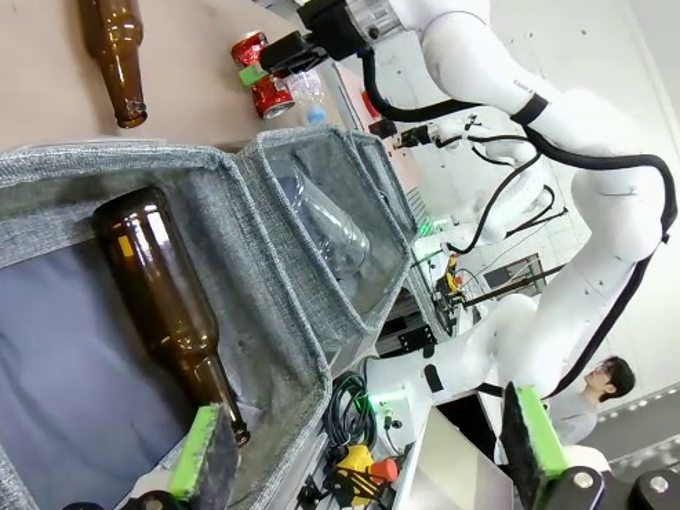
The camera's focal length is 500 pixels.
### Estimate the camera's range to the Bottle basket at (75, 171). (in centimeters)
23.8 centimeters

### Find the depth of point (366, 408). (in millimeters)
912 millimeters

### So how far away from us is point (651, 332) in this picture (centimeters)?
302.3 centimeters

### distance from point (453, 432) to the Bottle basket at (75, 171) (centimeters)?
114.6 centimeters

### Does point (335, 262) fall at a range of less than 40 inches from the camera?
Yes

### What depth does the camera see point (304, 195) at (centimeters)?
68.9 centimeters

